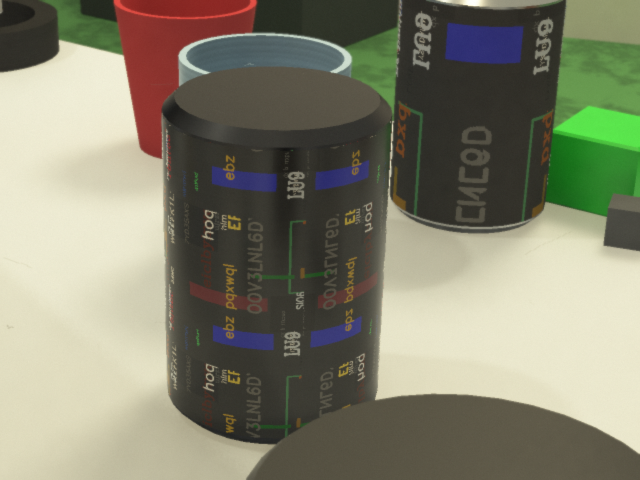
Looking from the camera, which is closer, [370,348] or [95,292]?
[370,348]

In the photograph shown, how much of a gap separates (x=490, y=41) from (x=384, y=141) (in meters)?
0.166

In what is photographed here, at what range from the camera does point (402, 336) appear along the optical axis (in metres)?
0.509

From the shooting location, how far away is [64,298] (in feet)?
1.740

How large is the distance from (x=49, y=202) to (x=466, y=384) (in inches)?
9.48

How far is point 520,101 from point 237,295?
0.701ft

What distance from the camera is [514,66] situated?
56.7 centimetres

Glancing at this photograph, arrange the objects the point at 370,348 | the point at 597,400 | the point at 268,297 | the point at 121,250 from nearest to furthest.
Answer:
the point at 268,297 < the point at 370,348 < the point at 597,400 < the point at 121,250

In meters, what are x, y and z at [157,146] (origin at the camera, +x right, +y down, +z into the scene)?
(-0.083, -0.048, 0.675)

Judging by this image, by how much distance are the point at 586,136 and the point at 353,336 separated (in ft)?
0.766

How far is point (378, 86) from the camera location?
2970 millimetres

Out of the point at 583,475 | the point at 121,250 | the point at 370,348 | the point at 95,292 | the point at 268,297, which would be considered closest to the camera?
the point at 583,475

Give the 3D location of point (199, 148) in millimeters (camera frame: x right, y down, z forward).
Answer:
(-36, -28, 399)

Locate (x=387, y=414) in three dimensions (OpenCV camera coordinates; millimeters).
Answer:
(13, 32, 245)

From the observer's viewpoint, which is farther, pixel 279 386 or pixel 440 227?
pixel 440 227

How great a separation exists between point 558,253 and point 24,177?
0.858ft

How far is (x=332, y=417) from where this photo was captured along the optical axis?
24.4 cm

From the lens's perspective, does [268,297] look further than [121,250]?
No

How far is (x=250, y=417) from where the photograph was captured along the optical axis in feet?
1.407

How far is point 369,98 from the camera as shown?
16.66 inches

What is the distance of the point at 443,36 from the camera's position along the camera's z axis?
0.566m

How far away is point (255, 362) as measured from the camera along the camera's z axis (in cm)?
42.0

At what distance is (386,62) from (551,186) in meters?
2.544
